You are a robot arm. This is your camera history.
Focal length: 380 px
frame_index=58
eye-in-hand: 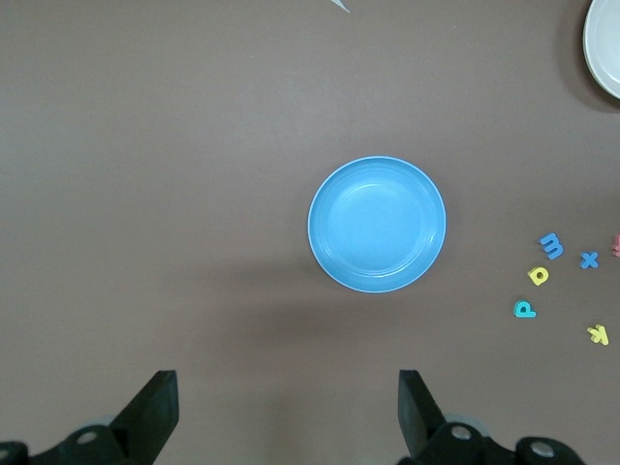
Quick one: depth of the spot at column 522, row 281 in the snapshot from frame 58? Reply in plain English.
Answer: Maybe 23 in.
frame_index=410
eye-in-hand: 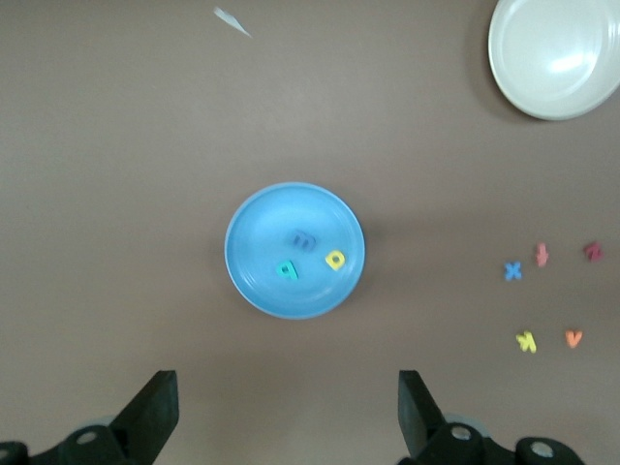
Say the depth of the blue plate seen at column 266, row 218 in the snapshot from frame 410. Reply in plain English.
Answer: Looks like 21 in.
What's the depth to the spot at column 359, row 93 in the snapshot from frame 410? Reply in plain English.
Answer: I'd say 20 in.
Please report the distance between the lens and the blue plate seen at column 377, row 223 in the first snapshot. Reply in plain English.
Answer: Roughly 22 in.
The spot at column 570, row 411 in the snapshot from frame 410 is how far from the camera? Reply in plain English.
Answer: About 24 in.
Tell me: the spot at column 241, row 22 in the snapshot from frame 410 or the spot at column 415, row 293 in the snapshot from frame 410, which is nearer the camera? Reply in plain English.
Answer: Going with the spot at column 241, row 22 in the snapshot from frame 410.
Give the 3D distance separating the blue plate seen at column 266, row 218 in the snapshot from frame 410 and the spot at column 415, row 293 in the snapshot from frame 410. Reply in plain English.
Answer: I'd say 10 in.
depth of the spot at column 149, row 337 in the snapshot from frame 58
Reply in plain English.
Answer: Roughly 23 in.
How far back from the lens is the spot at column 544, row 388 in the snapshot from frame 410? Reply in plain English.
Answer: Roughly 24 in.
